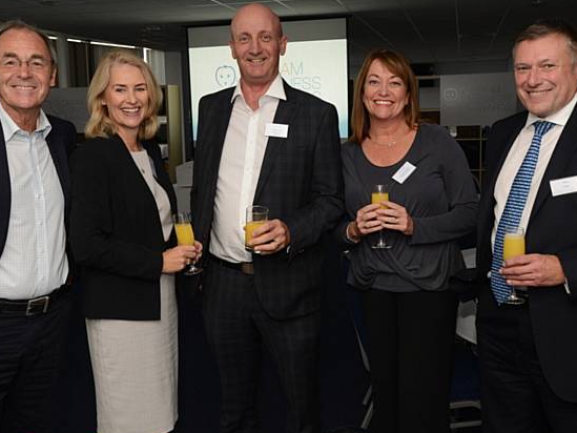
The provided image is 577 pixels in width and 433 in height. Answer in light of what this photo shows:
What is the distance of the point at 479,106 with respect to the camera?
20.3 feet

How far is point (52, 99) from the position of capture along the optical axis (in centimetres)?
756

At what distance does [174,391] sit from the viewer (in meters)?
2.19

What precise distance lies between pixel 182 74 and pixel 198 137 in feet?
45.1

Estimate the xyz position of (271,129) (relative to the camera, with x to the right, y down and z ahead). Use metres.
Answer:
(-0.06, -0.30, 2.19)

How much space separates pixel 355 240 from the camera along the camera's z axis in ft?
7.34

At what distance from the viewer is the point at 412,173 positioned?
217 centimetres

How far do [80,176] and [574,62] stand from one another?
4.94 feet

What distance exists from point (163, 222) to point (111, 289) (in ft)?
0.95

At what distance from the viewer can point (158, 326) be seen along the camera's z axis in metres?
2.09

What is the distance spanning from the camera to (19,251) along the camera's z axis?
1918 mm

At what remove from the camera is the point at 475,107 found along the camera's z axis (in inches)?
243

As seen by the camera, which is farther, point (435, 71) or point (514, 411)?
point (435, 71)

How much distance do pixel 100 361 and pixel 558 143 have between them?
5.10 ft

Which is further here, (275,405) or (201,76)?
(201,76)

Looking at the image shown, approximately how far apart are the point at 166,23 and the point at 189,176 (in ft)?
18.1

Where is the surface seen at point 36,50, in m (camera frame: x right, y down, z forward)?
(-0.81, -0.53, 2.03)

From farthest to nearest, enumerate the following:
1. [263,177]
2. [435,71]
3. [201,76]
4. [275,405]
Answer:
[435,71] > [201,76] > [275,405] > [263,177]

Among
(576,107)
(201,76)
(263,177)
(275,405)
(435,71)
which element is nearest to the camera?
(576,107)

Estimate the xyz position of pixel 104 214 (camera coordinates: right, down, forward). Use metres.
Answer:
(-0.57, 0.00, 1.95)

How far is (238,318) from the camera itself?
223 cm

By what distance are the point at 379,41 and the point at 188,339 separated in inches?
433

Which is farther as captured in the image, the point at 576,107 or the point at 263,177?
the point at 263,177
